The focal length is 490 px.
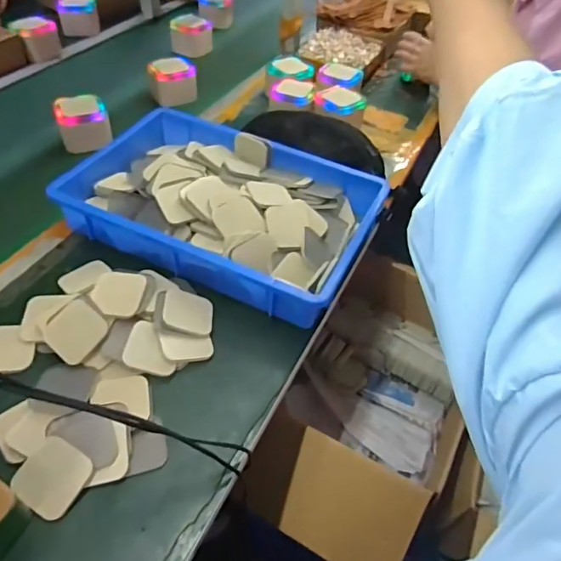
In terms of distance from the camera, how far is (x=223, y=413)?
0.590 metres

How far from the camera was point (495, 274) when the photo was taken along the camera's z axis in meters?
0.254

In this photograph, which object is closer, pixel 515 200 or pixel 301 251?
pixel 515 200

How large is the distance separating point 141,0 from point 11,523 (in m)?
1.407

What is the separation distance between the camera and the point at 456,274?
0.913ft

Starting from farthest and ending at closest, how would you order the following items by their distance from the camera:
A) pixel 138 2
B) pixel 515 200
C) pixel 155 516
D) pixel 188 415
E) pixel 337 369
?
pixel 138 2
pixel 337 369
pixel 188 415
pixel 155 516
pixel 515 200

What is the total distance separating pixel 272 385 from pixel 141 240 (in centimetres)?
28.0

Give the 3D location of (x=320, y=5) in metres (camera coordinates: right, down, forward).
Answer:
(0.114, -0.774, 1.386)

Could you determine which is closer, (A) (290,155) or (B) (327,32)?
(A) (290,155)

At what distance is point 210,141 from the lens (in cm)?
89.5

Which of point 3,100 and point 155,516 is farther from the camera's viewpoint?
point 3,100

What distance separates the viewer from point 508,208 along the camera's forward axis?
254 mm

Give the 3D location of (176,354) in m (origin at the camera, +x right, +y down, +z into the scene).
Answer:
(-0.130, 0.093, 0.613)

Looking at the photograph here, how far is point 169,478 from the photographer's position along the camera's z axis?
521 mm

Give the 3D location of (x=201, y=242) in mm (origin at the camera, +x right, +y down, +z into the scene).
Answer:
(-114, -55, 716)

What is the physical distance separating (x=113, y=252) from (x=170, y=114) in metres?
0.318

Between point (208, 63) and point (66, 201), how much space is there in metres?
0.836

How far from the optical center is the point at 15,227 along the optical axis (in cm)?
85.1

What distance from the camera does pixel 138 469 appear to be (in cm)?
52.3

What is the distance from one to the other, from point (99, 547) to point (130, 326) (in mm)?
249

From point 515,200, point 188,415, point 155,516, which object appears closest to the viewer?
point 515,200

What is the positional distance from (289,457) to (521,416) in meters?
0.541

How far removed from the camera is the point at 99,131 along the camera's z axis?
92.6cm
